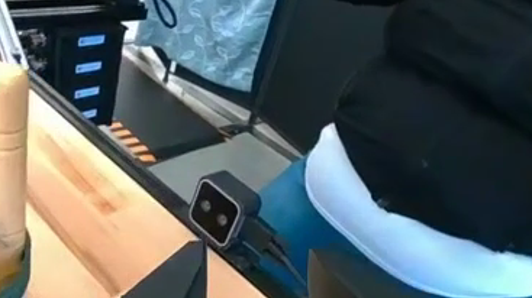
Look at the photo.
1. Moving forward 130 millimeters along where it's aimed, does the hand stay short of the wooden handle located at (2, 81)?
no
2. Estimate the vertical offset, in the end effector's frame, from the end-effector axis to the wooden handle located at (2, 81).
up 36 millimeters
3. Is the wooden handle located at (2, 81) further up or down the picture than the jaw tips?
up
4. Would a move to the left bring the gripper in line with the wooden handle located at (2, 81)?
yes
